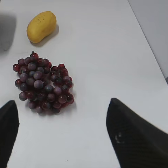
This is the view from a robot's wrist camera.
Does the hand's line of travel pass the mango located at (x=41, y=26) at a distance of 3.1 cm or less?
No
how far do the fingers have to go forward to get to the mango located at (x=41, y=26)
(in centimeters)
36.8 cm
